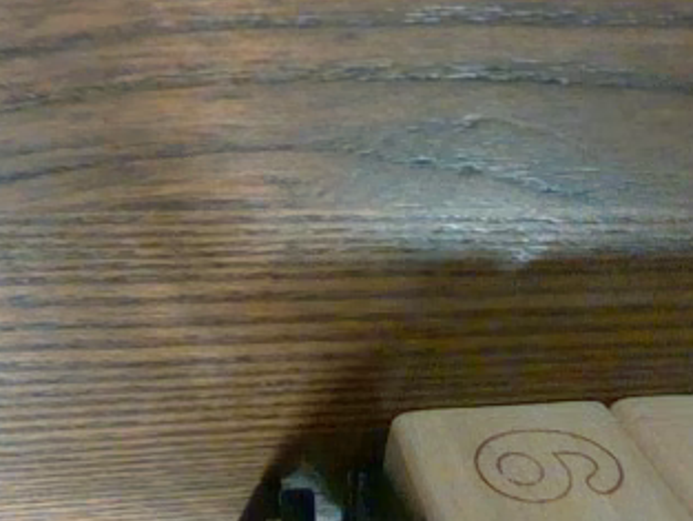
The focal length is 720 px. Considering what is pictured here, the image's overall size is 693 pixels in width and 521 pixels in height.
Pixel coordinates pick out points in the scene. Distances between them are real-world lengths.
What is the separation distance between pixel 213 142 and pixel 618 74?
42 millimetres

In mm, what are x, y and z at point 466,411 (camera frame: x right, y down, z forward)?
(15, 19, 92)

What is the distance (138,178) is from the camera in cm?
7.0

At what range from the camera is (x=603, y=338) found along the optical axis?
9.4 cm

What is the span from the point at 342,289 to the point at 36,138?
36mm

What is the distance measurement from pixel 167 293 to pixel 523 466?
0.150ft

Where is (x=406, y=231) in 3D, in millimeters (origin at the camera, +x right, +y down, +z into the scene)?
(6, -3, 80)

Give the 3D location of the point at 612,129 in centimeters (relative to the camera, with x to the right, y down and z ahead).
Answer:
(2.8, -1.4, 7.9)

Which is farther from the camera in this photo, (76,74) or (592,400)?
(592,400)

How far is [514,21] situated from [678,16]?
0.02 m

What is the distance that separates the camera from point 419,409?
0.09 m

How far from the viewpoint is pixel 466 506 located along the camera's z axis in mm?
80

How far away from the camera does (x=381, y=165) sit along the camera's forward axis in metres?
0.07

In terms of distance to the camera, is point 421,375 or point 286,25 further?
point 421,375

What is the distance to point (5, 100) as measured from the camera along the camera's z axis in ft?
0.21

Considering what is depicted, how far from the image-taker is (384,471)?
0.303 feet

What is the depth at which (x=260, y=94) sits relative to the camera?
0.225 feet

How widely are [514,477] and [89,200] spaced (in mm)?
56

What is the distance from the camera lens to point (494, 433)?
0.293 feet

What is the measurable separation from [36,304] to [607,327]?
0.07 meters
